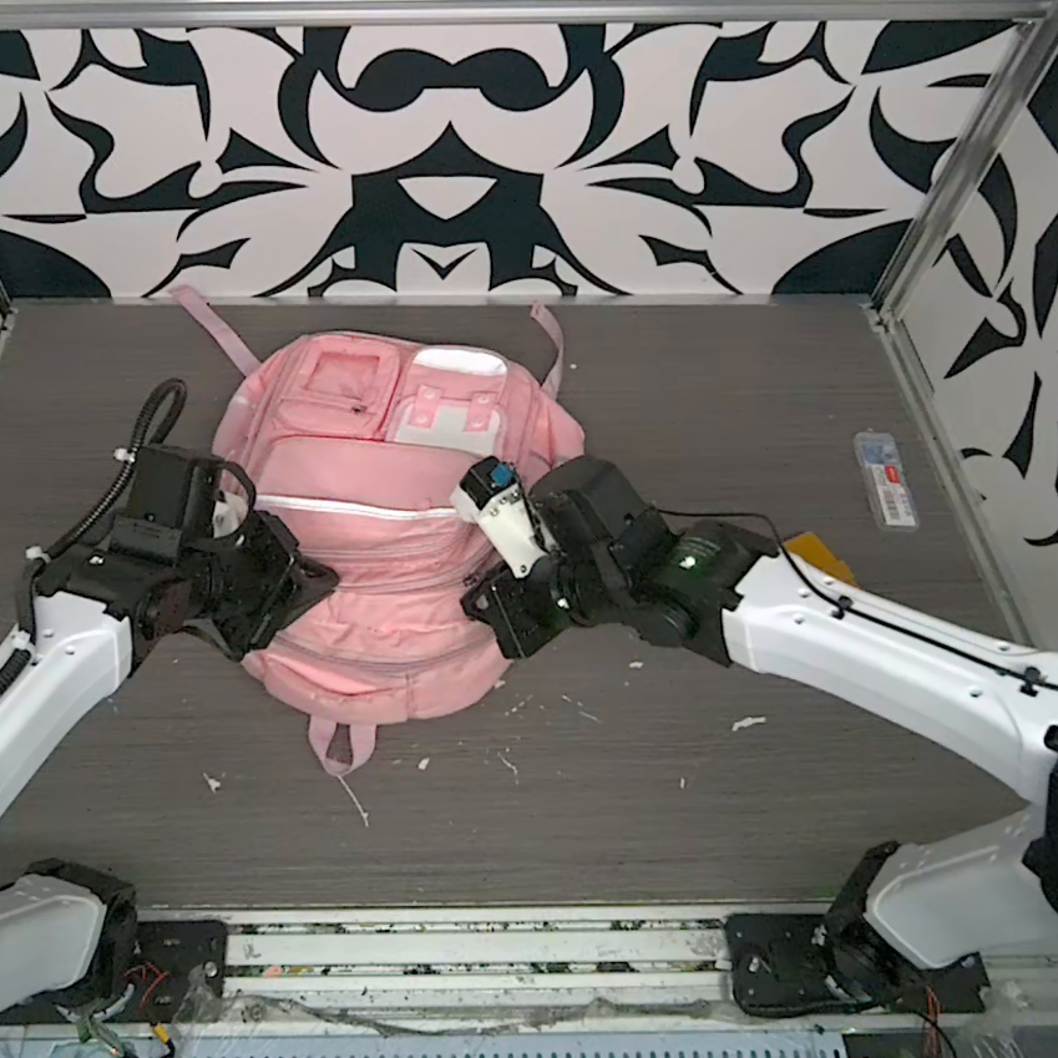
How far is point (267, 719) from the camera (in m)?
0.886
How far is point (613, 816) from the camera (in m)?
0.841
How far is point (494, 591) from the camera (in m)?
0.717
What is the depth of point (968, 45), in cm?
102.4
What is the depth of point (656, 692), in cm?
91.1
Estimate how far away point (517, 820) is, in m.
0.840
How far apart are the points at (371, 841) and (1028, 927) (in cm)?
48.8
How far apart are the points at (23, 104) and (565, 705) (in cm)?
87.0
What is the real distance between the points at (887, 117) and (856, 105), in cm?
5.1
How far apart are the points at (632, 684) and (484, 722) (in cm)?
15.0
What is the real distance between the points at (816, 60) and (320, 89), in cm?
54.9
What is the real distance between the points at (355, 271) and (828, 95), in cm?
60.0
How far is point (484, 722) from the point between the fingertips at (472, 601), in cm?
14.4
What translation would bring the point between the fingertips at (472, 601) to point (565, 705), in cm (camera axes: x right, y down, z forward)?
9.4, 11.6, 7.6
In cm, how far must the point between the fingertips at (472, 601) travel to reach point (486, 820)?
19.6
